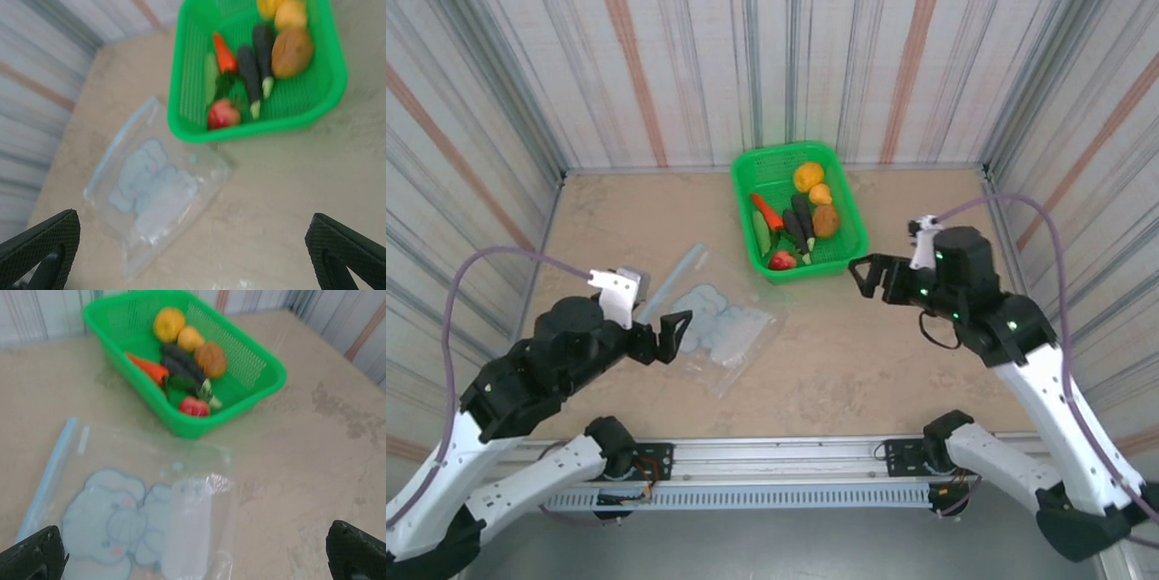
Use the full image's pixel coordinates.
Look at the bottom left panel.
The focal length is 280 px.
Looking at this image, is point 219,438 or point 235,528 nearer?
point 235,528

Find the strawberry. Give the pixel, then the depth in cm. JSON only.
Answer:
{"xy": [194, 406], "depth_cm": 47.9}

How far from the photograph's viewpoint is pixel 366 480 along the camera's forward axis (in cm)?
51.1

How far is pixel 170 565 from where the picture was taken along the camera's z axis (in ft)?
1.197

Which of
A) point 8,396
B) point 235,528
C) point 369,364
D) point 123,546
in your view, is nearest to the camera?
point 123,546

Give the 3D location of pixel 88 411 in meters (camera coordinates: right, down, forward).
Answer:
(-0.192, -0.043, 0.500)

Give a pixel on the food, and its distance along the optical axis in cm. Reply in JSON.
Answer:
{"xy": [210, 359], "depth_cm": 56.9}

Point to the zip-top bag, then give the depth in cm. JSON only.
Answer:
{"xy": [143, 521], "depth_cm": 39.5}

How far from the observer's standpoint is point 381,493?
0.497m

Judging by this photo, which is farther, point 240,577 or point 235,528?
point 235,528

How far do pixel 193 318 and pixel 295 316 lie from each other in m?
0.403

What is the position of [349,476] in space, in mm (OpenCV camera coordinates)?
(293, 78, 509)

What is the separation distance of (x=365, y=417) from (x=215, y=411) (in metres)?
0.358

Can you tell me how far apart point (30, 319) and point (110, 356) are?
0.217 metres

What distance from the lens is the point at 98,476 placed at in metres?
0.427

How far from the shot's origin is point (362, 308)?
75.8 cm

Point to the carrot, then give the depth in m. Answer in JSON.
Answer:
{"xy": [149, 367], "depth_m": 0.546}

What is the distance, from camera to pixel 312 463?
1.687ft

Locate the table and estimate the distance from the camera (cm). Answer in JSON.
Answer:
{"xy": [333, 451], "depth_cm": 54.3}

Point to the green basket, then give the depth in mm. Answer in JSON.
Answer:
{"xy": [200, 426], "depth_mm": 405}

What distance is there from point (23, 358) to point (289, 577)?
0.629m

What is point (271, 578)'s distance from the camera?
37.6cm

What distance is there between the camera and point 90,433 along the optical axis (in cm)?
47.3
